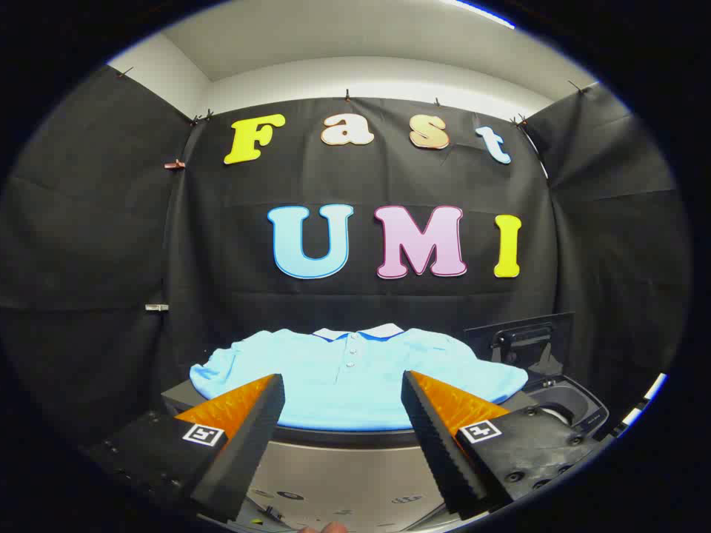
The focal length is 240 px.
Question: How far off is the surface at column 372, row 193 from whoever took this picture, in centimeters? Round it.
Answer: 94 cm

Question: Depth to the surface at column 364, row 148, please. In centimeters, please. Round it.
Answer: 95 cm

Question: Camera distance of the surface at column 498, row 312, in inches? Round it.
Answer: 35 in

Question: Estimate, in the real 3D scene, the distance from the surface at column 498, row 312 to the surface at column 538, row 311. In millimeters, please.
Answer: 255 mm

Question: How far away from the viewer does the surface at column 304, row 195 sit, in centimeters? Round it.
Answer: 93 cm

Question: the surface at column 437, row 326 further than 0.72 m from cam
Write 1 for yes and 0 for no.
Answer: 1

